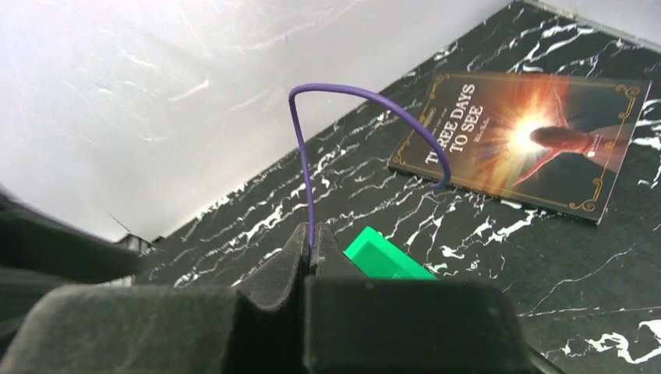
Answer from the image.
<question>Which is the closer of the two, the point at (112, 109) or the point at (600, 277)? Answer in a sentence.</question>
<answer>From the camera's viewpoint, the closer of the point at (112, 109) and the point at (600, 277) is the point at (600, 277).</answer>
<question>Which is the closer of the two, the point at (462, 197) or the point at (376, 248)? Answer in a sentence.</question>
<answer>From the camera's viewpoint, the closer of the point at (462, 197) and the point at (376, 248) is the point at (376, 248).</answer>
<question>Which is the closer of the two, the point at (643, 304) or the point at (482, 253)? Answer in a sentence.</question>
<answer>From the camera's viewpoint, the closer of the point at (643, 304) and the point at (482, 253) is the point at (643, 304).</answer>
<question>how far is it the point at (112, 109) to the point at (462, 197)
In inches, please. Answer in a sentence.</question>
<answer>The straight-line distance between the point at (112, 109) and the point at (462, 197) is 17.4 inches.</answer>
